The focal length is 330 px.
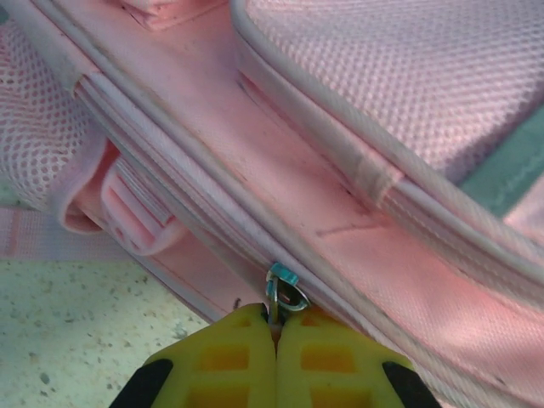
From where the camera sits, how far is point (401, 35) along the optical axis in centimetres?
8.0

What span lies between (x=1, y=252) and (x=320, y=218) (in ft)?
0.546

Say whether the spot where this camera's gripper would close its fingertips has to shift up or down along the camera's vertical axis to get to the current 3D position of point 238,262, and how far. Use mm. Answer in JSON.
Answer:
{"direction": "up", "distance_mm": 19}

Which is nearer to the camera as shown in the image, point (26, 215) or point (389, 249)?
point (389, 249)

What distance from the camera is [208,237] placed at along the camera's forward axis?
8.4 cm

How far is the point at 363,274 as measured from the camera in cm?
7.7

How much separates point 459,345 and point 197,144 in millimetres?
80

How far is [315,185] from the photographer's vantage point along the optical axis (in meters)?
0.082

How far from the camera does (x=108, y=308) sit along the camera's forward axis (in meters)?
0.165

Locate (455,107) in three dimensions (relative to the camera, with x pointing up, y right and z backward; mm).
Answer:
(21, 40, -72)

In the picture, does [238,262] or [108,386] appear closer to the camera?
[238,262]

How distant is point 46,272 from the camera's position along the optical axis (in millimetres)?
163

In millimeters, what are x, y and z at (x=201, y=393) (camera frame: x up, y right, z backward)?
(-34, -13, -58)

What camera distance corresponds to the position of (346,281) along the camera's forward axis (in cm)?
7.6

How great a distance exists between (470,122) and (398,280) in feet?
0.128

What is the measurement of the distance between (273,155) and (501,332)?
0.237ft

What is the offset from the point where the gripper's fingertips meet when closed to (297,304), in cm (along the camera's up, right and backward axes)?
(1.0, 0.5, 1.4)

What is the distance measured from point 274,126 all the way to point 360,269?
0.136 feet

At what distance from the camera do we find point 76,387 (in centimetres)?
15.6

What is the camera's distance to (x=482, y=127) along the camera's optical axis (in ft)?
0.236

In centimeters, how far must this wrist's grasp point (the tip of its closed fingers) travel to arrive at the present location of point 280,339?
2.4

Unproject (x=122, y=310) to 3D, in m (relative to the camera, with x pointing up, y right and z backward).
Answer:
(-0.054, -0.075, -0.166)

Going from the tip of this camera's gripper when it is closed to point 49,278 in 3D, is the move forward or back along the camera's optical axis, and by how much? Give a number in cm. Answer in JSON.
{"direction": "forward", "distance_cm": 7.0}

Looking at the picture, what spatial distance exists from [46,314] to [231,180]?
14.3 centimetres
